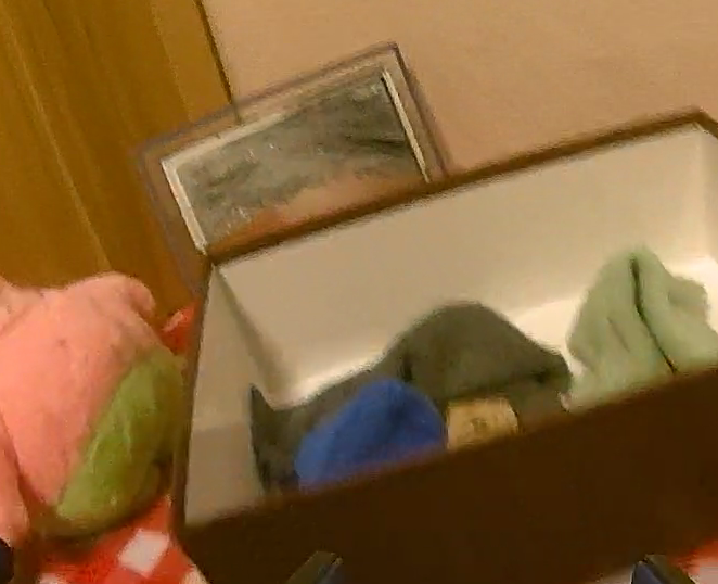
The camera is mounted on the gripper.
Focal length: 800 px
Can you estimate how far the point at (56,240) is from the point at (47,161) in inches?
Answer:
2.5 inches
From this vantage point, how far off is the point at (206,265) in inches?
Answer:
20.3 inches
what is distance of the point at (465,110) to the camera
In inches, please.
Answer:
25.6 inches
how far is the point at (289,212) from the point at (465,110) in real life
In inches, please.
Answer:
6.6 inches
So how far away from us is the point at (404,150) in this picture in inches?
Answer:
24.8 inches
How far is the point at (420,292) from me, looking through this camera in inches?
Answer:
21.6 inches
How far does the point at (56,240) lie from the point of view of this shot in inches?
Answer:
24.2 inches
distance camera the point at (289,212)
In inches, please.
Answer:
24.2 inches
